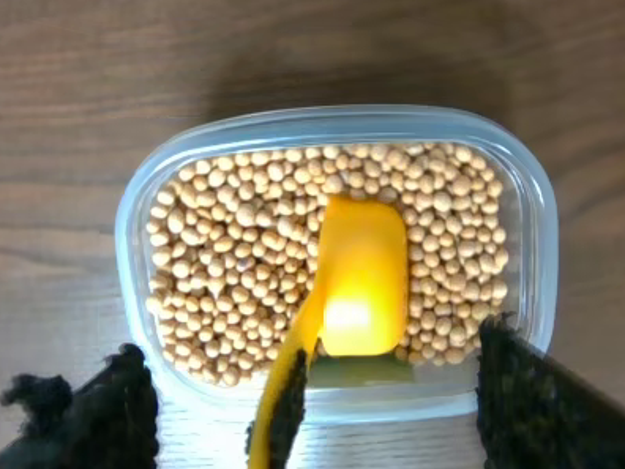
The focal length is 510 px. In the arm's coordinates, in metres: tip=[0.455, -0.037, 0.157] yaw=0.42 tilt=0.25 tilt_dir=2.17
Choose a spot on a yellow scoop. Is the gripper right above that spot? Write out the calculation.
Yellow scoop: pixel (352, 313)
Spot straight below the gripper: (311, 233)
Error right in the image ≈ 0.016 m
Error up in the image ≈ -0.021 m
Image right, in the arm's axes = (cos(yaw), sin(yaw)) = (cos(0.42), sin(0.42)) = (0.913, 0.408)
Image up, in the arm's axes = (-sin(yaw), cos(yaw)) = (-0.408, 0.913)
Move = error right · image right + error up · image up = 0.016 · (0.913, 0.408) + (-0.021) · (-0.408, 0.913) = (0.023, -0.013) m
New position = tip + move = (0.455, -0.037) + (0.023, -0.013) = (0.478, -0.050) m
Length of the move = √(0.023² + (-0.013)²) = 0.026 m
Lined up (within 0.02 m)? 0.026 ≥ 0.02, so no
